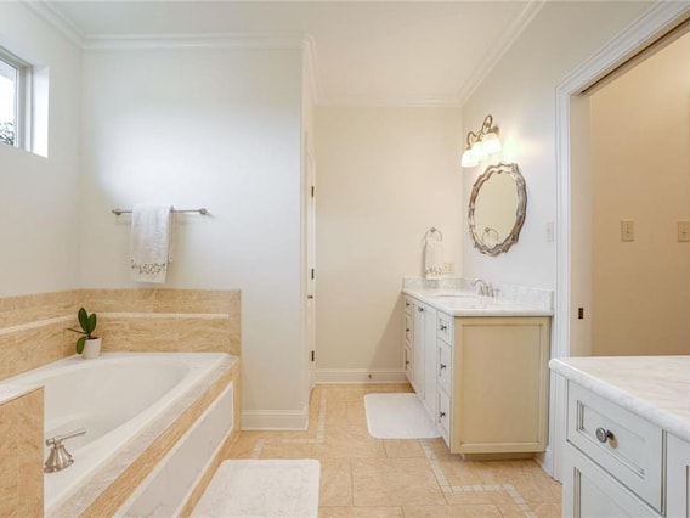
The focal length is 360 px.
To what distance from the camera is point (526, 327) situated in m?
1.90

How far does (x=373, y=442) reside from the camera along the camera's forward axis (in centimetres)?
218

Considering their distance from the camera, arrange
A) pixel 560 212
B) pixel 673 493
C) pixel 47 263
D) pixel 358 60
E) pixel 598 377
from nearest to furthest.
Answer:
pixel 673 493
pixel 598 377
pixel 560 212
pixel 47 263
pixel 358 60

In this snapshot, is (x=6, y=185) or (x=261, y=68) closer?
(x=6, y=185)

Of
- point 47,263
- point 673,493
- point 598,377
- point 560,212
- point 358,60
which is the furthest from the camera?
point 358,60

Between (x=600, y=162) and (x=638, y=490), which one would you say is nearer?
(x=638, y=490)

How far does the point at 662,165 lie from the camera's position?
211 centimetres

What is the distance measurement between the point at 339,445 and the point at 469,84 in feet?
9.42

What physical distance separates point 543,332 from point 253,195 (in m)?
1.91

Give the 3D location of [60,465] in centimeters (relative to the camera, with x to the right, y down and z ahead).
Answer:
(-102, 73, 128)

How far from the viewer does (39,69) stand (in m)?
2.14

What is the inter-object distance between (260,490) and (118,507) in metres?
0.79

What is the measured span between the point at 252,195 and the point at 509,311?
172 centimetres

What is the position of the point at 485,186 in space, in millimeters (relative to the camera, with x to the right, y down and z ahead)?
(1071, -551, 2707)

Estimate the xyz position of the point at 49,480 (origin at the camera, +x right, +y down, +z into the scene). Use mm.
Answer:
(-848, 636, 1028)

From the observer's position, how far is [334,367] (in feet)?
10.6

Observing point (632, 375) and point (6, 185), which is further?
point (6, 185)

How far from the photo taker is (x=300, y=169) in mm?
2379

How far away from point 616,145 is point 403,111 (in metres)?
1.70

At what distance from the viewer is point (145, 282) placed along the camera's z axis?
7.82 feet

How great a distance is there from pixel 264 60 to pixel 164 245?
54.1 inches

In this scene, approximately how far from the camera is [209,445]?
1801mm

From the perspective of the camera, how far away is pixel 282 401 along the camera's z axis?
2.36 meters
